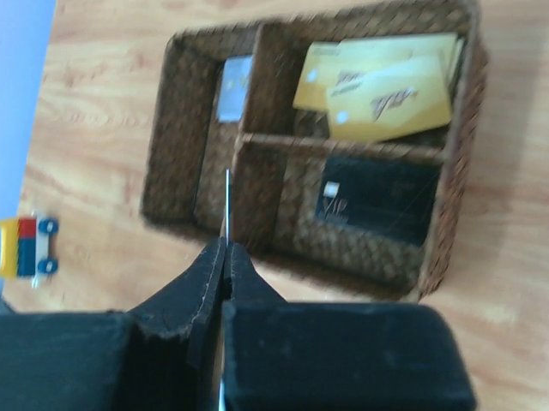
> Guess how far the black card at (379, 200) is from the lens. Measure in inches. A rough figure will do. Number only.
11
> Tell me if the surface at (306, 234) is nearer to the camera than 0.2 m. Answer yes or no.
No
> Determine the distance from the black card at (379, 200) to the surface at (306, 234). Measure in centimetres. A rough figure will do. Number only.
8
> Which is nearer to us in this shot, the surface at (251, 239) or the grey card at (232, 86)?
surface at (251, 239)
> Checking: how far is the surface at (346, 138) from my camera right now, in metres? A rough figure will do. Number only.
0.29
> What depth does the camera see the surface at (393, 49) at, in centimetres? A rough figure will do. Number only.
28
